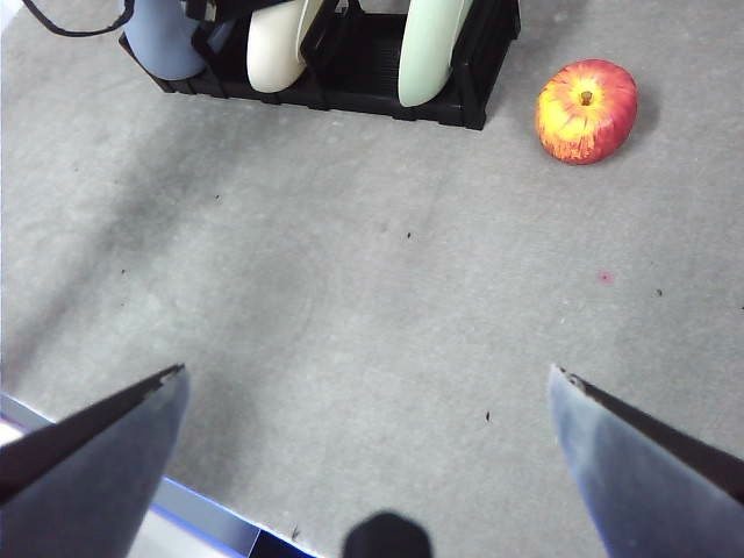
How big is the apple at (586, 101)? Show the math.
Actual span ≈ 7.5 cm
Edges: (586, 59), (586, 164)
Span in the image = 164 - 59 = 105 px
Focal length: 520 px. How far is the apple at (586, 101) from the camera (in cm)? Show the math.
Distance = focal length × actual span / span in the image = 520 × 7.5 / 105 = 37.1 cm
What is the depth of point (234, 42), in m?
0.587
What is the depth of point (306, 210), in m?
0.494
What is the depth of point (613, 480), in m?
0.107
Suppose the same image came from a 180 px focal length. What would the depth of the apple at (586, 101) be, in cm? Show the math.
Distance = focal length × actual span / span in the image = 180 × 7.5 / 105 = 12.9 cm
